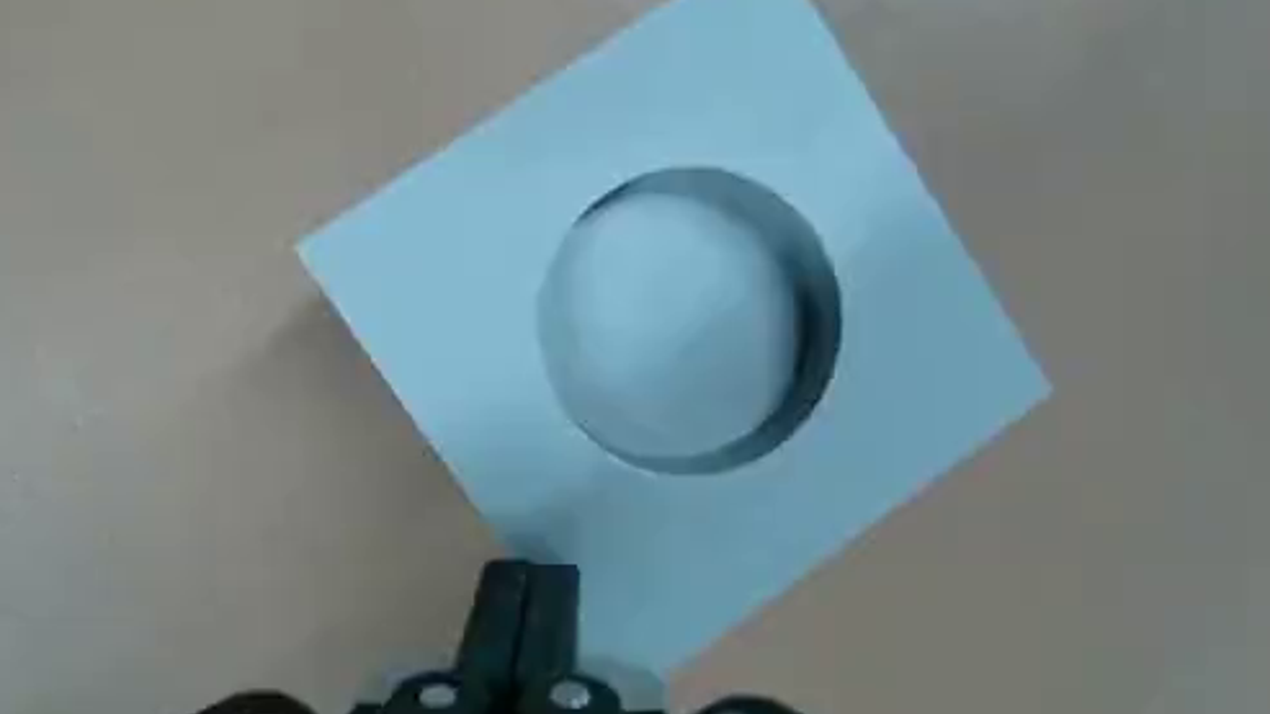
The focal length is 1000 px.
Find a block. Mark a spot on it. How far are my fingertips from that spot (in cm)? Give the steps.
Where the fingertips would meet: pixel (538, 614), depth ~ 15.6 cm
Block: pixel (678, 318), depth ~ 17.3 cm
Forward = object depth - fingertip depth = 17.3 - 15.6 = 1.7 cm
Right of the fingertips ~ 2.3 cm
Down from the fingertips ~ -4.6 cm
Total distance = sqrt(forward**2 + right**2 + down**2) = sqrt(1.7**2 + 2.3**2 + (-4.6)**2) = 5.4 cm
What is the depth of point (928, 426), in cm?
16.5
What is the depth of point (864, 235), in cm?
16.3
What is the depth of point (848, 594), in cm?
25.1
